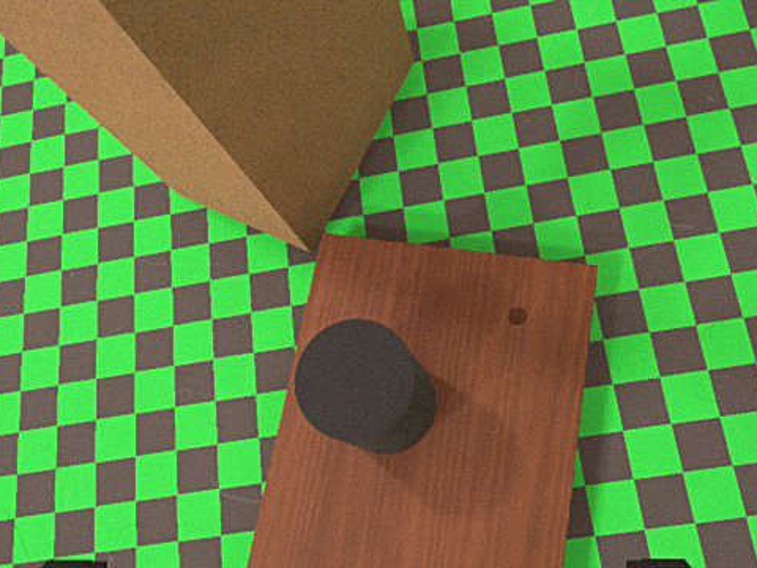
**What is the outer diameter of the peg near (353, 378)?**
~1.4 inches

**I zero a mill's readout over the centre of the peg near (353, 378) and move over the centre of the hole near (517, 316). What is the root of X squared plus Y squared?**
~2.2 inches

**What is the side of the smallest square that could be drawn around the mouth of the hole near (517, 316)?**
~0.3 inches

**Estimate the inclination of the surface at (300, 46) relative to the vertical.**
~0°

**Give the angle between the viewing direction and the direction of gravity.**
~21°

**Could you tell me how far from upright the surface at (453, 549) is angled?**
~90°

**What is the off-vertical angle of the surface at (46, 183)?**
~90°

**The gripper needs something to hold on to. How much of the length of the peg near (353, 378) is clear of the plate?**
~2.0 inches

